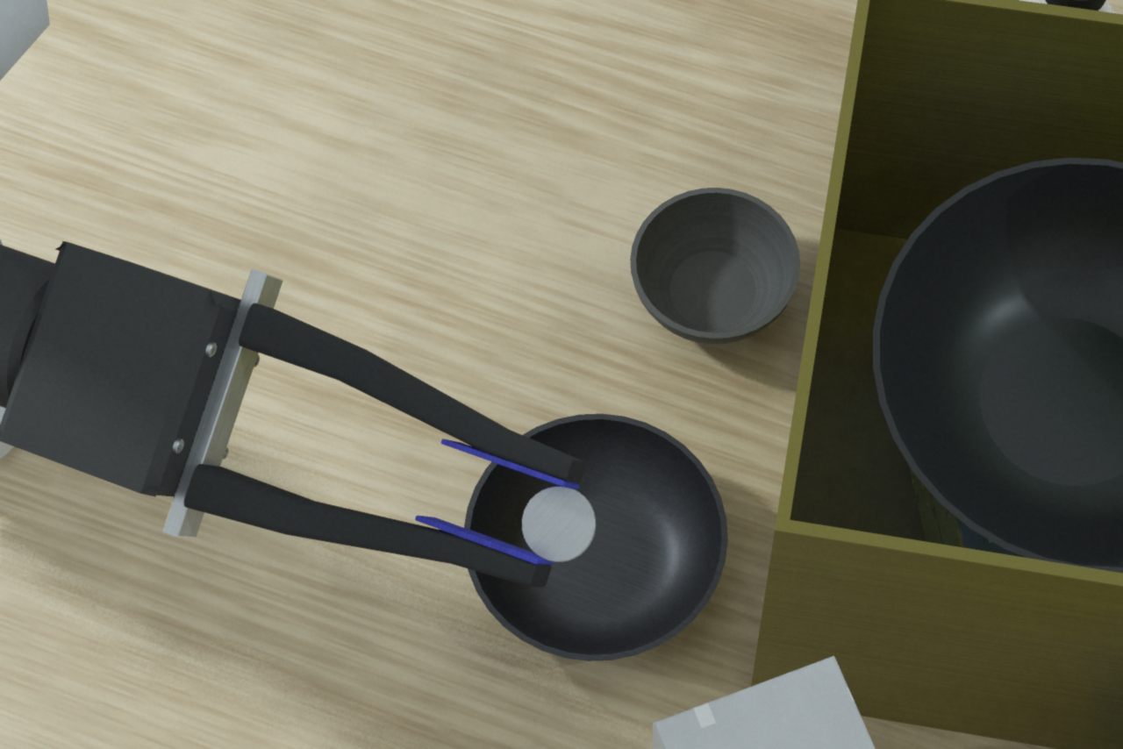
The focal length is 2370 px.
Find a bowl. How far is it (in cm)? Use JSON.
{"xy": [714, 265], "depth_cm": 121.3}
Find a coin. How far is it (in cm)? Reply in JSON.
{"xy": [558, 524], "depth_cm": 77.2}
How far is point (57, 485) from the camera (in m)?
1.176
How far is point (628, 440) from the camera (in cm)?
115.2
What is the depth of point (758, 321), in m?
1.188
